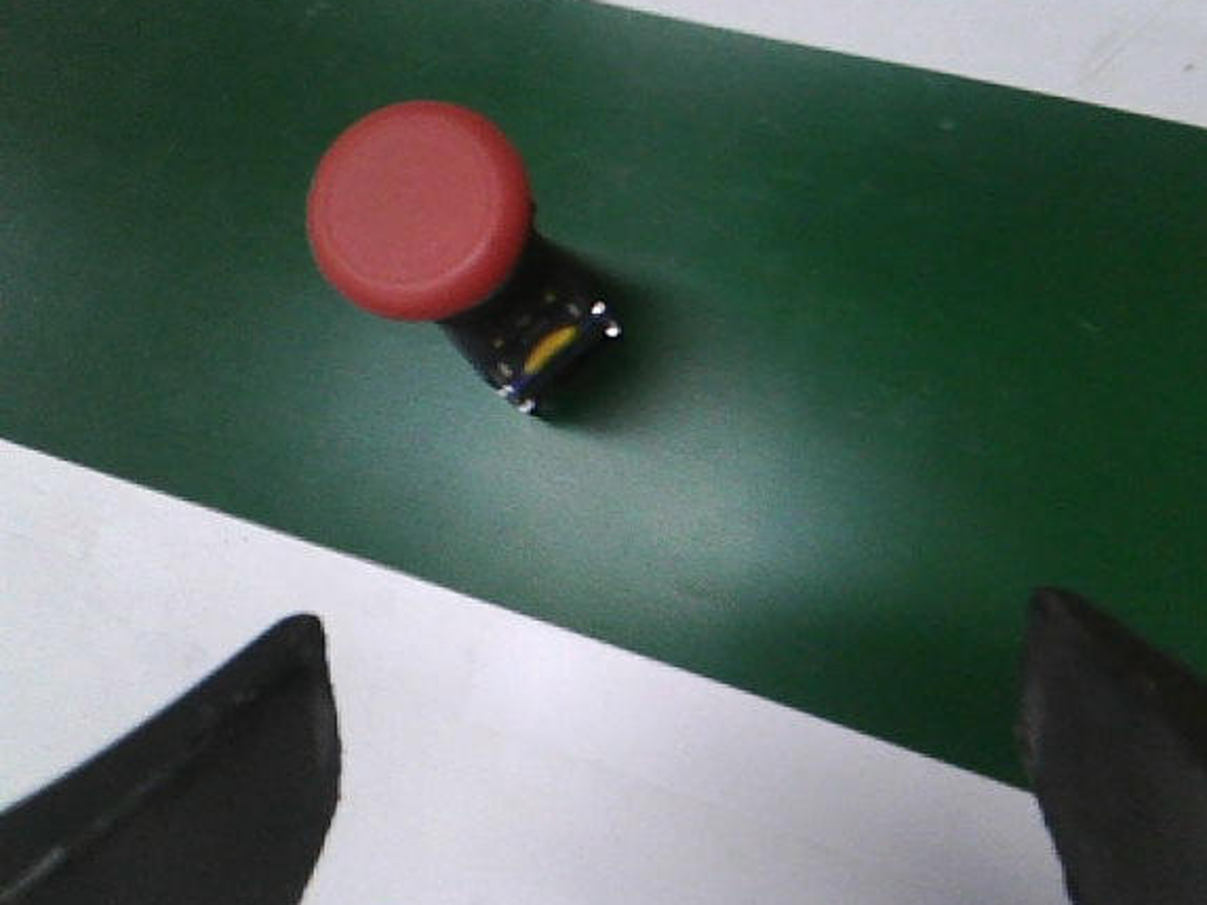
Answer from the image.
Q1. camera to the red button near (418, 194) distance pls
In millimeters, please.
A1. 161 mm

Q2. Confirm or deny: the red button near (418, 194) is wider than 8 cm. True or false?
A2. False

